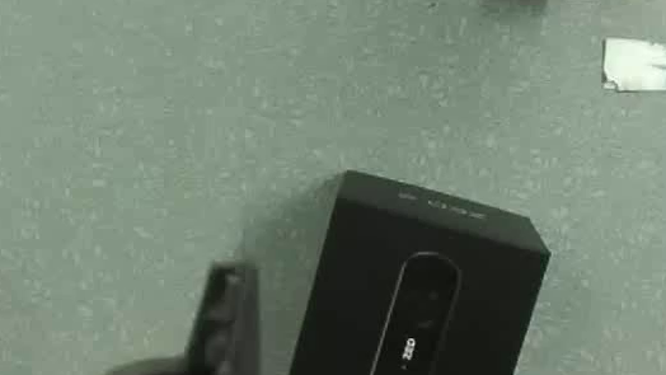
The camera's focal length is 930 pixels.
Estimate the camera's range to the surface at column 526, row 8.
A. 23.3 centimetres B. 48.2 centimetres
B

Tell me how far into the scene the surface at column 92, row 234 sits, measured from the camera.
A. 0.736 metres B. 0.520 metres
B

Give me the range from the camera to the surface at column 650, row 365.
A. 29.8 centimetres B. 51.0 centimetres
B

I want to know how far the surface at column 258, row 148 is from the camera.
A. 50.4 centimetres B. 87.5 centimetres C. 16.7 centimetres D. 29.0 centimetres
A

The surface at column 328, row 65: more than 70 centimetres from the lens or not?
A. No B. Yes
A

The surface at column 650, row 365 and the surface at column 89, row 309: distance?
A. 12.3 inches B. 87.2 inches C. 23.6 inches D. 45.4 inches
A

